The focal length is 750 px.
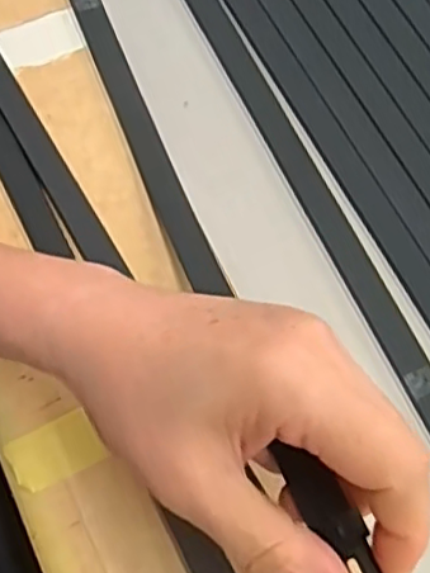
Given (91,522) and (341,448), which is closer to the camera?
(341,448)

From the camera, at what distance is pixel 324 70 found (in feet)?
1.297

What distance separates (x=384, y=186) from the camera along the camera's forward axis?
37.6cm

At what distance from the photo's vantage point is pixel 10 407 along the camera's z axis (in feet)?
1.076

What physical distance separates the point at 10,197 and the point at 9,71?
0.071 meters

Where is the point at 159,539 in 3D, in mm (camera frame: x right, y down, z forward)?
(-24, 104, 318)

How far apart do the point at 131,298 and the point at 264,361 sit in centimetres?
5.9

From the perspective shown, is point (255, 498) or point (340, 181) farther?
point (340, 181)

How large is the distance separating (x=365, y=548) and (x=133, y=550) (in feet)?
0.355

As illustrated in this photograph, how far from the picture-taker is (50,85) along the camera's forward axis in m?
0.373

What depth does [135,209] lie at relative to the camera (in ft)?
1.190

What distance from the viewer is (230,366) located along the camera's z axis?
0.230 meters

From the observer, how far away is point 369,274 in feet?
1.191

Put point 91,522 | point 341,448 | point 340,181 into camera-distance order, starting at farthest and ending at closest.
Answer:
point 340,181 > point 91,522 > point 341,448

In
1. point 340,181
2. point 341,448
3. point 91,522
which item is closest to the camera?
point 341,448

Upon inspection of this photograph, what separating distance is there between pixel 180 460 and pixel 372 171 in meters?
0.203

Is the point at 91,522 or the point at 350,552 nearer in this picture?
the point at 350,552

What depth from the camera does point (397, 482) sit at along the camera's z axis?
224 millimetres

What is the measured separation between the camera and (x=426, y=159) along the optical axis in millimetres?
385

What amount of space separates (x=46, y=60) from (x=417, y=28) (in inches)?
8.11

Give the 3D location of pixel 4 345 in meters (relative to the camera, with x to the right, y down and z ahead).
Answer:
(-0.078, 0.021, 0.272)

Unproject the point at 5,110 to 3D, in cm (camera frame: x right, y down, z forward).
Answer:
(-10.6, -8.9, 36.5)

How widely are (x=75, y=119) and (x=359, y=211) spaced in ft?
0.490
